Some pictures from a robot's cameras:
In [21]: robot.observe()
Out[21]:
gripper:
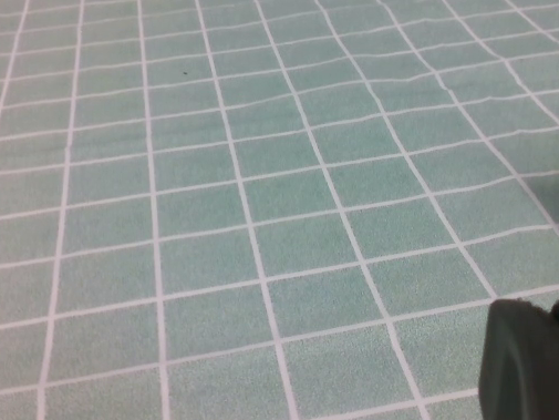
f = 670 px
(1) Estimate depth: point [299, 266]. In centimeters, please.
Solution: Looks like 31.2 centimeters.
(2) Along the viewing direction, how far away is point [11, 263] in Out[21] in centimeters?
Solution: Close to 32.8 centimeters.
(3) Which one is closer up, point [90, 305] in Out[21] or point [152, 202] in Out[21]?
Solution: Going with point [90, 305] in Out[21].
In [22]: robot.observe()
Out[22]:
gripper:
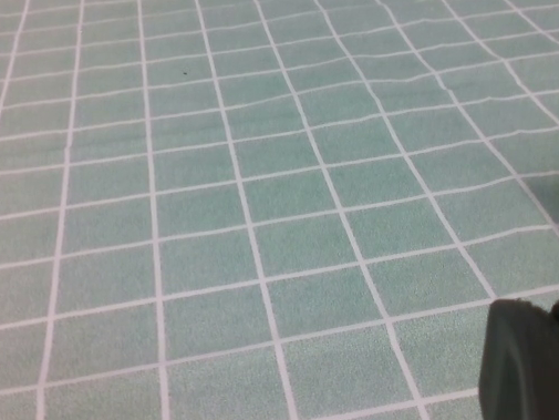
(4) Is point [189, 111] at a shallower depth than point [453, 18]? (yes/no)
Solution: yes
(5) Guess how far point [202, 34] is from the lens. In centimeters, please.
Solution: It's about 51.0 centimeters away.
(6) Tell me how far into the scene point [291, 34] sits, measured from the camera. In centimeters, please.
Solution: I'd estimate 49.9 centimeters.
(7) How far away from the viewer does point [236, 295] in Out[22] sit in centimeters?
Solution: Looks like 30.1 centimeters.
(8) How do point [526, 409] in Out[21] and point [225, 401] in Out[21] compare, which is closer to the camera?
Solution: I'd say point [526, 409] in Out[21].
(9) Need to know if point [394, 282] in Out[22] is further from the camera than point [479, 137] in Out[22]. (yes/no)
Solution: no
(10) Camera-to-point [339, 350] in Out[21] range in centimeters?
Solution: I'd say 27.3 centimeters.
